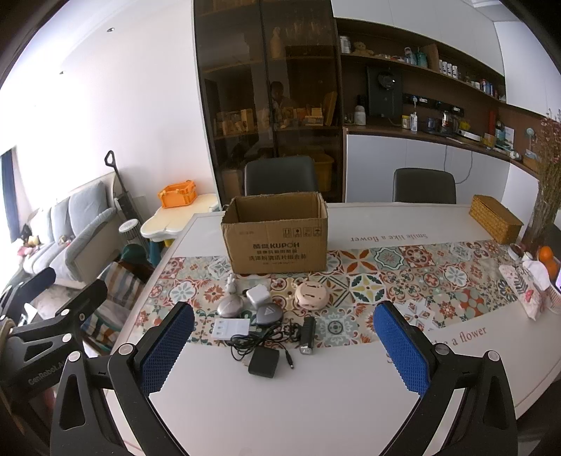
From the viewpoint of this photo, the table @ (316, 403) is 272 millimetres away.
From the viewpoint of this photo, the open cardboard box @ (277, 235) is 460 millimetres away.
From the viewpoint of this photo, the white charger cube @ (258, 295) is 443 millimetres away.
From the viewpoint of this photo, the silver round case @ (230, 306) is 423 millimetres away.
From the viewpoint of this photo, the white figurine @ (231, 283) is 488 millimetres away.
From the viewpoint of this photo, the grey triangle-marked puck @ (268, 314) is 402 millimetres away.
